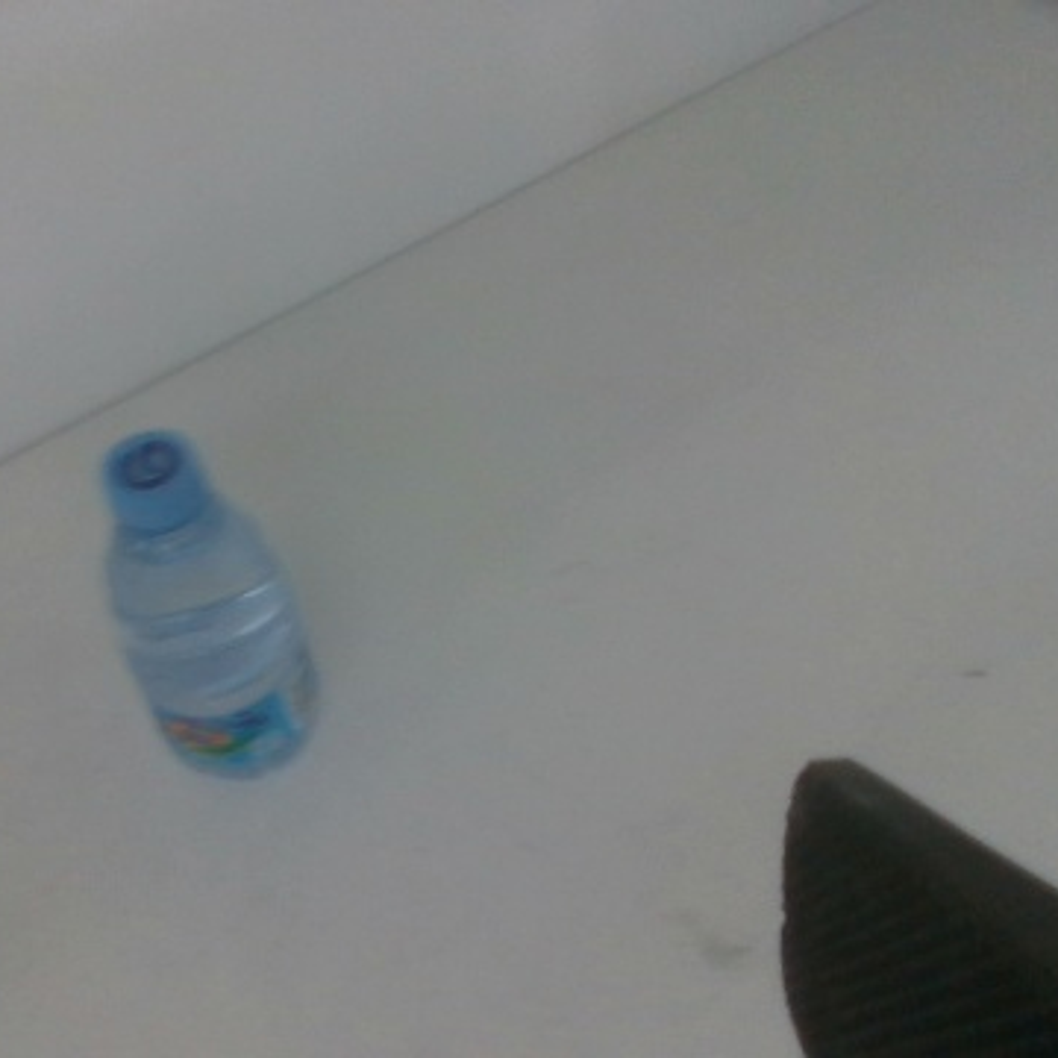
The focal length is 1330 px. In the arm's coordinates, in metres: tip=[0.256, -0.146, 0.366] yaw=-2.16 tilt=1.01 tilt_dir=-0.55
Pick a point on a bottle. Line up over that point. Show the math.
Bottle: at (210, 630)
Where the gripper would land: below the picture
Error right in the picture ≈ -0.064 m
Error up in the picture ≈ 0.188 m
Picture right, in the arm's axes = (cos(yaw), sin(yaw)) = (cos(-2.16), sin(-2.16)) = (-0.556, -0.831)
Picture up, in the arm's axes = (-sin(yaw), cos(yaw)) = (0.831, -0.556)
Move = error right × picture right + error up × picture up = -0.064 × (-0.556, -0.831) + 0.188 × (0.831, -0.556) = (0.192, -0.051) m
Goal = tip + move = (0.256, -0.146) + (0.192, -0.051) = (0.448, -0.197) m
Length of the move = √(0.192² + (-0.051)²) = 0.199 m
Lined up before the move (within 0.02 m)? 0.199 ≥ 0.02, so no
